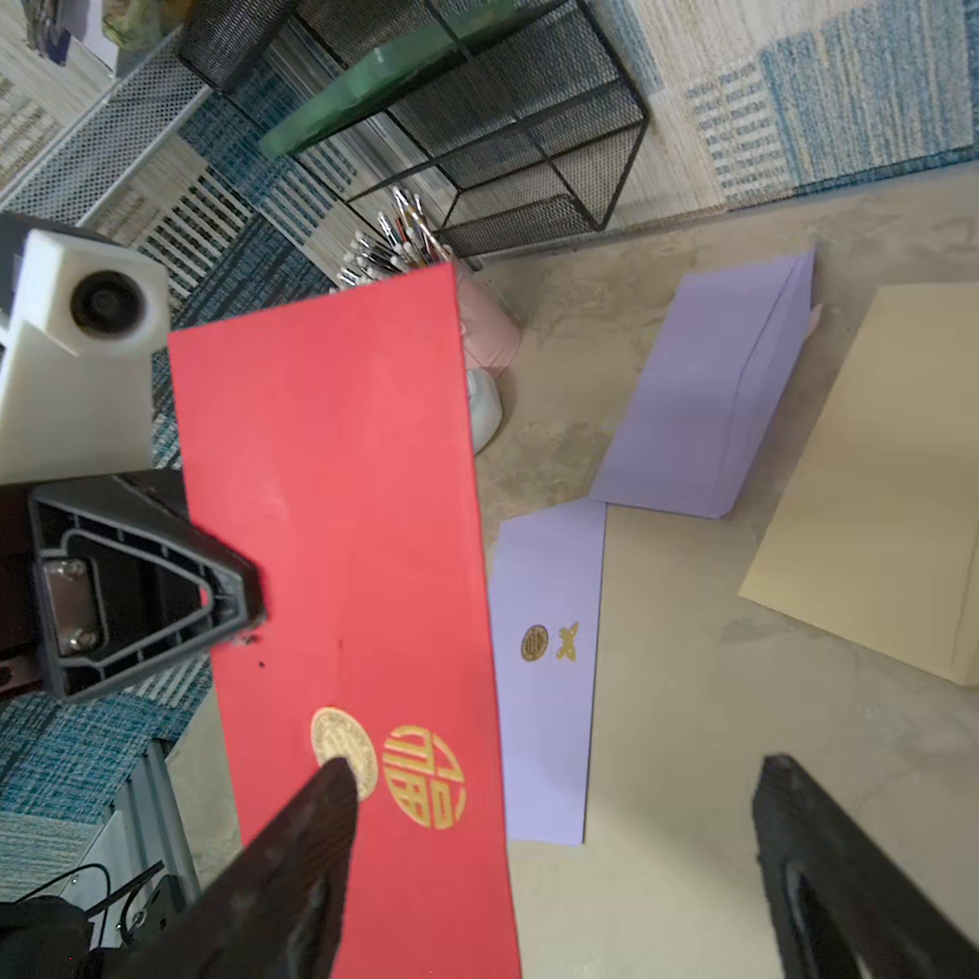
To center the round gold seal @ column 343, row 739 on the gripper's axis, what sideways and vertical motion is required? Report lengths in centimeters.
left: 6.2, down: 4.6
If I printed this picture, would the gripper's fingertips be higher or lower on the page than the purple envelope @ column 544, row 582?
lower
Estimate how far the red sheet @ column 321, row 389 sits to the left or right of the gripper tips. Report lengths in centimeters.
left: 6.6
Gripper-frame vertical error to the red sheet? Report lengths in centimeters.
up: 4.1
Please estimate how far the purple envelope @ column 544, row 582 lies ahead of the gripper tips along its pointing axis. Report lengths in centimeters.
28.3
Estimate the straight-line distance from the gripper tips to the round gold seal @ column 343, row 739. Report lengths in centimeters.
9.2
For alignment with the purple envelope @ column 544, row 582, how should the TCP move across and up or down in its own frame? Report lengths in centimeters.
left: 1.0, down: 16.2
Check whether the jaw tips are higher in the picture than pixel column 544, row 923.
yes
